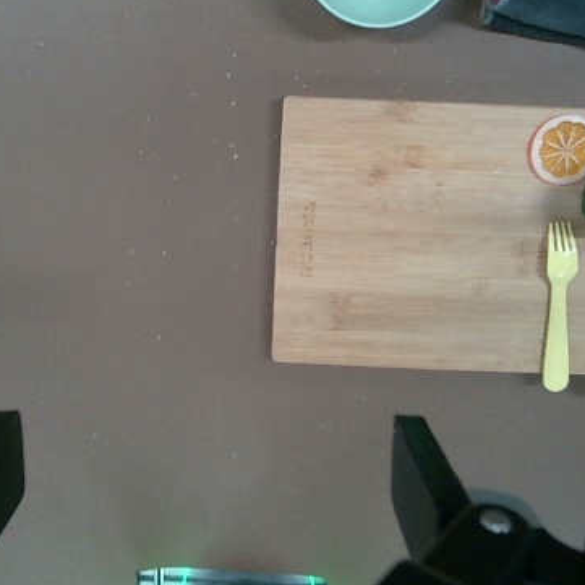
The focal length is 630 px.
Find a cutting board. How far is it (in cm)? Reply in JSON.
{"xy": [415, 211], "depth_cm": 53.1}
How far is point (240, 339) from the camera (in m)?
0.579
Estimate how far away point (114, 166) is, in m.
0.544
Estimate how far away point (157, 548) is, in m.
0.639
